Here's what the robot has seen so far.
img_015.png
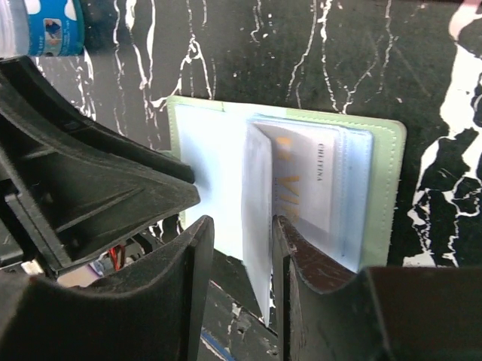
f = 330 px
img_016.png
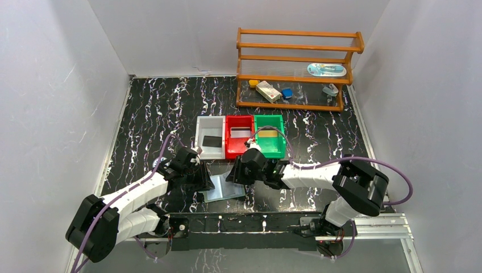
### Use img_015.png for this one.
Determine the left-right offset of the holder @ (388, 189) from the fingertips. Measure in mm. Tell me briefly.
My estimate is 64 mm right.

